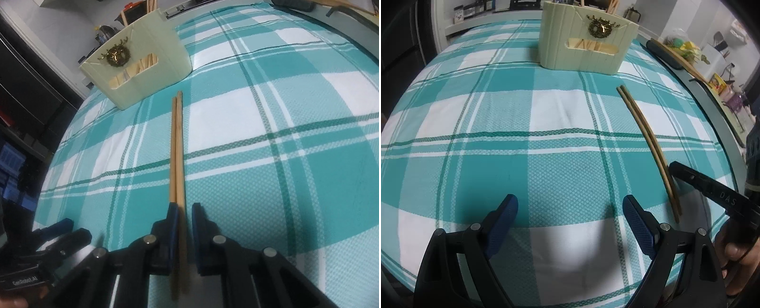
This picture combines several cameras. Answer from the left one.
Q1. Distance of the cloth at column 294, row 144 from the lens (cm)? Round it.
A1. 11 centimetres

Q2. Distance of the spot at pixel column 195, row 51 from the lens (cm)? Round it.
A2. 30 centimetres

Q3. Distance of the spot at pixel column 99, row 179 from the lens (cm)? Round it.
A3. 21 centimetres

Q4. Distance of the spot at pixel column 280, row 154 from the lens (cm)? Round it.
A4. 12 centimetres

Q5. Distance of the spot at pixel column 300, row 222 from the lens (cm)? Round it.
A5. 8 centimetres

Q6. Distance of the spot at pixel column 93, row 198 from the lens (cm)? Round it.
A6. 19 centimetres

